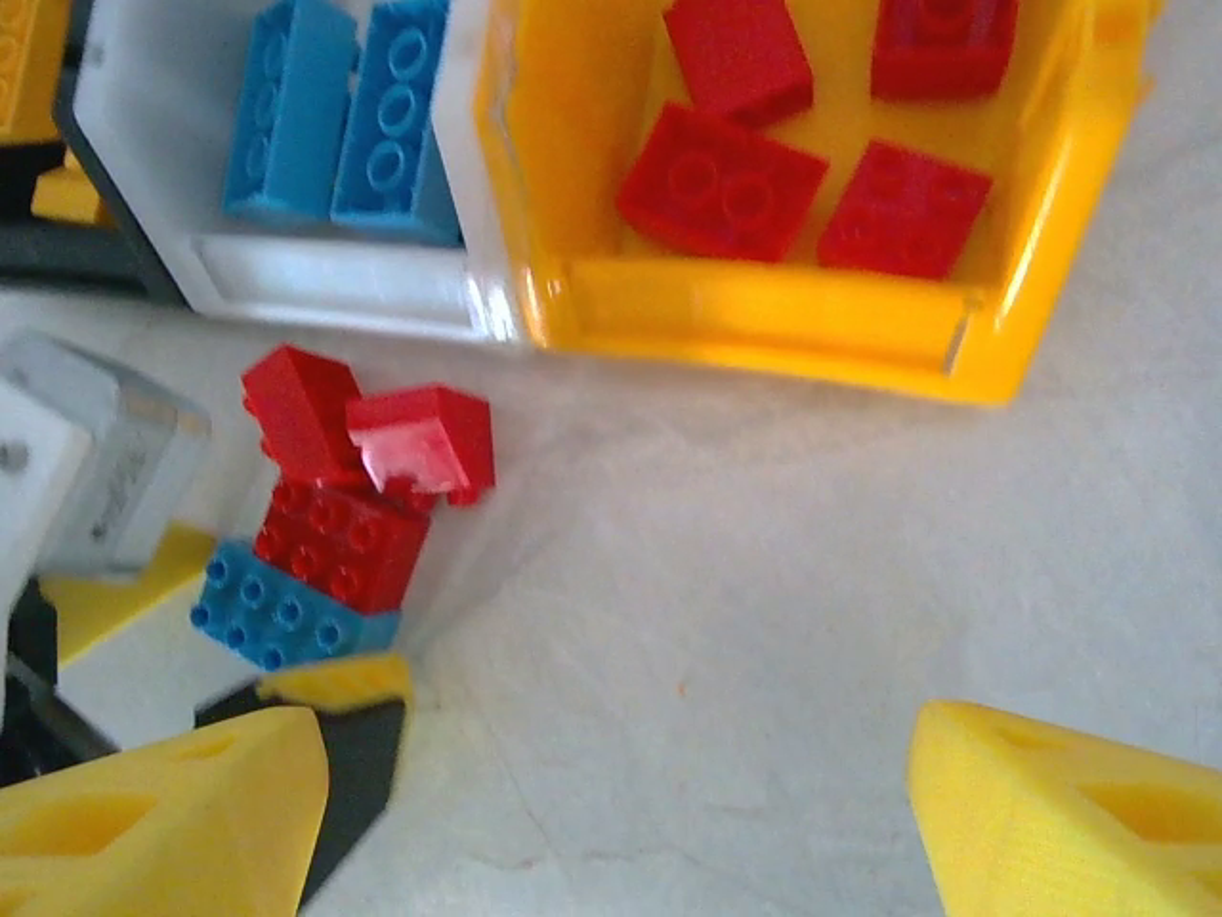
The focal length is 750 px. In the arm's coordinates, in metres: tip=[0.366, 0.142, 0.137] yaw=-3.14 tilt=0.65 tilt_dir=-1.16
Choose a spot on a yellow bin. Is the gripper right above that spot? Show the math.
Yellow bin: at (764, 316)
Spot straight below the gripper: (741, 640)
Error right in the picture ≈ 0.013 m
Error up in the picture ≈ 0.080 m
Picture right, in the arm's axes = (cos(yaw), sin(yaw)) = (cos(-3.14), sin(-3.14)) = (-1.000, -0.002)
Picture up, in the arm's axes = (-sin(yaw), cos(yaw)) = (0.002, -1.000)
Move = error right · picture right + error up · picture up = 0.013 · (-1.000, -0.002) + 0.080 · (0.002, -1.000) = (-0.013, -0.080) m
New position = tip + move = (0.366, 0.142) + (-0.013, -0.080) = (0.353, 0.062) m
Length of the move = √((-0.013)² + (-0.080)²) = 0.081 m
Lined up (within 0.02 m)? 0.081 ≥ 0.02, so no
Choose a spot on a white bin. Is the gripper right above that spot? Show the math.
White bin: at (327, 268)
Spot straight below the gripper: (741, 640)
Error right in the picture ≈ -0.107 m
Error up in the picture ≈ 0.105 m
Picture right, in the arm's axes = (cos(yaw), sin(yaw)) = (cos(-3.14), sin(-3.14)) = (-1.000, -0.002)
Picture up, in the arm's axes = (-sin(yaw), cos(yaw)) = (0.002, -1.000)
Move = error right · picture right + error up · picture up = -0.107 · (-1.000, -0.002) + 0.105 · (0.002, -1.000) = (0.107, -0.105) m
New position = tip + move = (0.366, 0.142) + (0.107, -0.105) = (0.473, 0.037) m
Length of the move = √(0.107² + (-0.105)²) = 0.150 m
Lined up (within 0.02 m)? 0.150 ≥ 0.02, so no
